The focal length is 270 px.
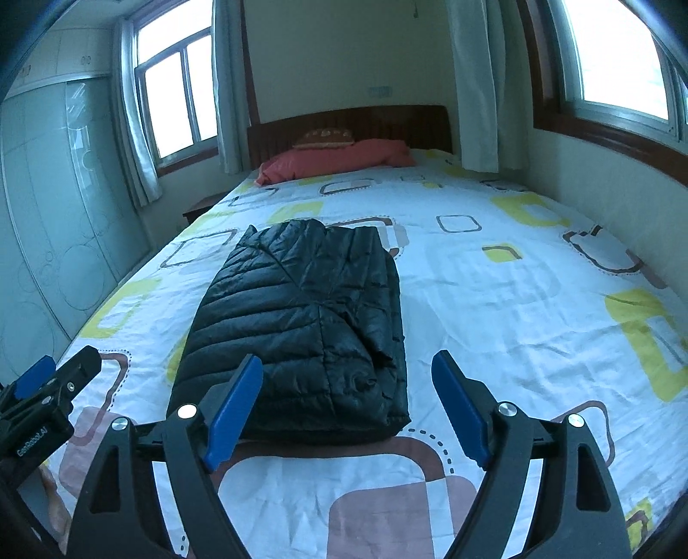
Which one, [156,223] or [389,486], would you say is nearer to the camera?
[389,486]

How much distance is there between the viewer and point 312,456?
212mm

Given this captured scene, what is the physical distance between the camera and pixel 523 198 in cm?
68.5

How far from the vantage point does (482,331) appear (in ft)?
1.034

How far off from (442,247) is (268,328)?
1.279 feet

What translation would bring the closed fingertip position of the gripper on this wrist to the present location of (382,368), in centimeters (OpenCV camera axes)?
(3.2, 3.6, 10.1)

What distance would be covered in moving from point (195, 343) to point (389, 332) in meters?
0.221

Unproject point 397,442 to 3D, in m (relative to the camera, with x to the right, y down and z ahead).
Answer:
(0.048, 0.146, 0.216)

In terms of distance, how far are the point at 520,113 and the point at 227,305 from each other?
3.720 ft

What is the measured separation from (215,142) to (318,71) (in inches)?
38.62

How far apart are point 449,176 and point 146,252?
2609mm

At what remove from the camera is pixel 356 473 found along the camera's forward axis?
19.4cm

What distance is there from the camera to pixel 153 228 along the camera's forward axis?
1.985 m

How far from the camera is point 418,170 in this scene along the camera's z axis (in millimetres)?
1143

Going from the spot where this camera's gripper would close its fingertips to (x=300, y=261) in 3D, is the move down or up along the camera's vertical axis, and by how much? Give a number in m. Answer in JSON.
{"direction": "up", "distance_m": 0.072}

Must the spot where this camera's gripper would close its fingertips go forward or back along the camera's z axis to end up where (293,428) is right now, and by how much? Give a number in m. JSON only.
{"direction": "forward", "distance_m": 0.066}

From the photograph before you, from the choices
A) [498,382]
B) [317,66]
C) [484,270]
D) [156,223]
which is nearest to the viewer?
[498,382]

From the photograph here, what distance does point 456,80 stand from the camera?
672 millimetres

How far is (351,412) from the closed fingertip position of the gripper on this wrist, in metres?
0.086

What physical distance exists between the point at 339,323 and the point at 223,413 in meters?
0.179

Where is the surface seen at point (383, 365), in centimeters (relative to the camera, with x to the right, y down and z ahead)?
(3.3, 7.1, 23.3)

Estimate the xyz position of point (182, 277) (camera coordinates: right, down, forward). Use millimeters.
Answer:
(-410, -25, 567)

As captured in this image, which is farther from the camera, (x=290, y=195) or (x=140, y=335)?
(x=290, y=195)

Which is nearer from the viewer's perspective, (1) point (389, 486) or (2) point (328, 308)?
(1) point (389, 486)

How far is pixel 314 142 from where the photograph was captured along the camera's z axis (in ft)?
4.351

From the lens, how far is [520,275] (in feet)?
1.282

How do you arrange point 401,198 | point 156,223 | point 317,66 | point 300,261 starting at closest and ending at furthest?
point 300,261, point 401,198, point 317,66, point 156,223
